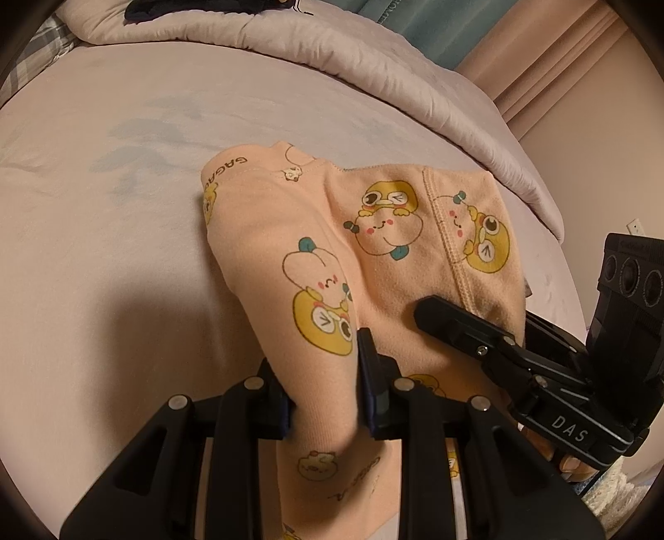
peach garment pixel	(374, 249)
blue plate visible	0
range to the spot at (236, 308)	5.2in
